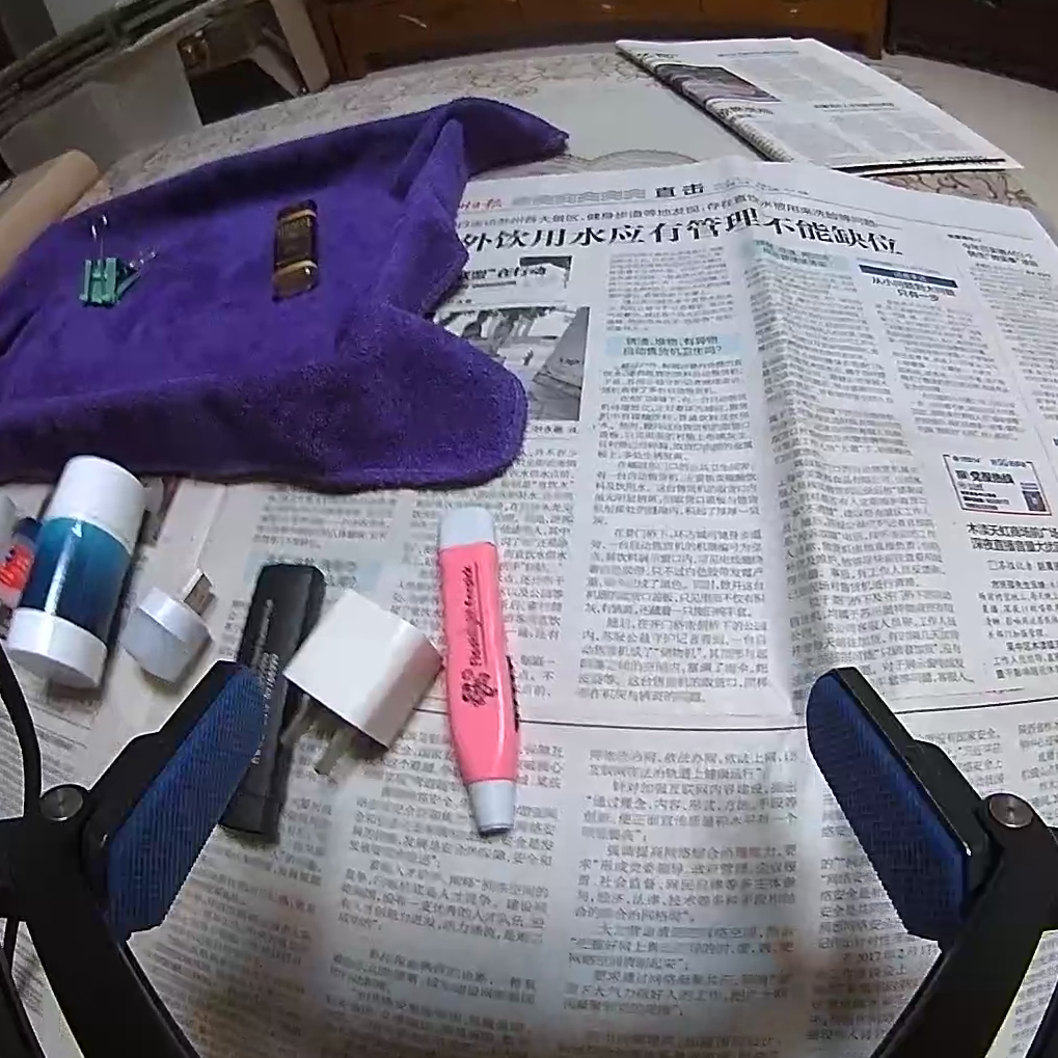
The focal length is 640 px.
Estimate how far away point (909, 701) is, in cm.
13.5
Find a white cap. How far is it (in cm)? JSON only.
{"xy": [492, 796], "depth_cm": 13.6}
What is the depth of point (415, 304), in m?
0.23
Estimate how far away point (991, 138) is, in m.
1.18
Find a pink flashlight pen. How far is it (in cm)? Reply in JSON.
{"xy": [469, 563], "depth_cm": 17.0}
